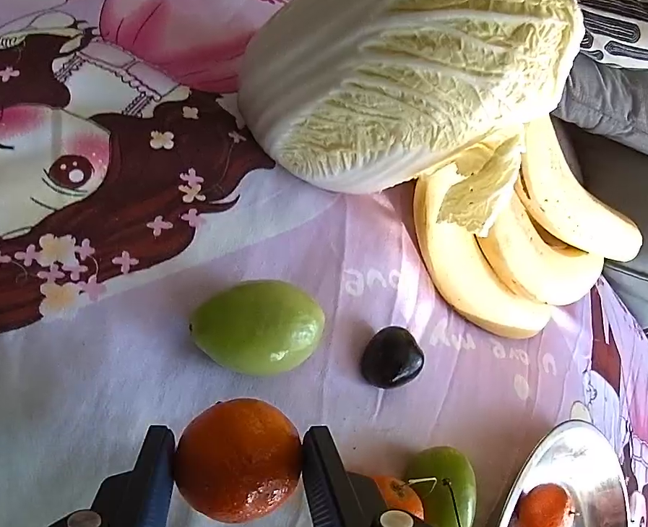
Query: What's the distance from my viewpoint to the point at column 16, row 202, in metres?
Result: 0.157 metres from the camera.
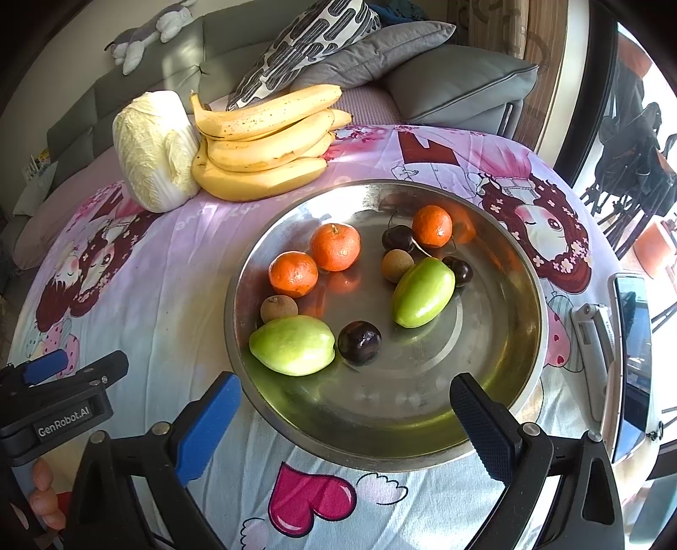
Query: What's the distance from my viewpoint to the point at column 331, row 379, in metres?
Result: 0.170 metres from the camera.
